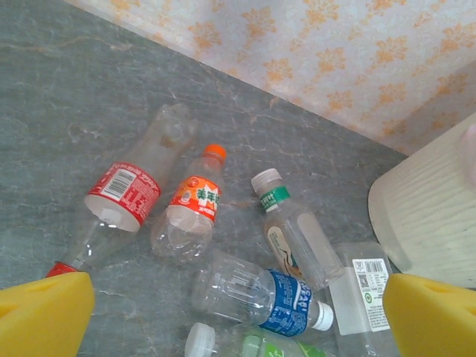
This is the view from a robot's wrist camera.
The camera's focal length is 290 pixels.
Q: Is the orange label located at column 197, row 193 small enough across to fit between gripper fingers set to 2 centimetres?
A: no
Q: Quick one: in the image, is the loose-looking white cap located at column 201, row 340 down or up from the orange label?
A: down
